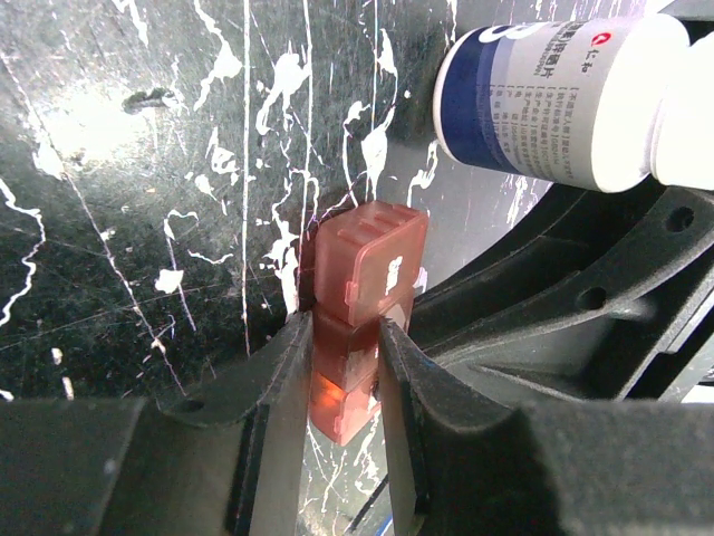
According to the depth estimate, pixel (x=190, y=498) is 4.6 cm from the camera.
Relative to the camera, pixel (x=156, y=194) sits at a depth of 9.0 cm.
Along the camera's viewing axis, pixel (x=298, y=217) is 12.8 cm out.
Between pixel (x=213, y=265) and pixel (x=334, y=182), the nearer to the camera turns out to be pixel (x=213, y=265).
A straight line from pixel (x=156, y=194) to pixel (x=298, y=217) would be 4.6 cm long.
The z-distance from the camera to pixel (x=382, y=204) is 14.6 cm.
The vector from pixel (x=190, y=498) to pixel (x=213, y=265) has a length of 7.1 cm.
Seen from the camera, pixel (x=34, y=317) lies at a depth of 8.0 cm.
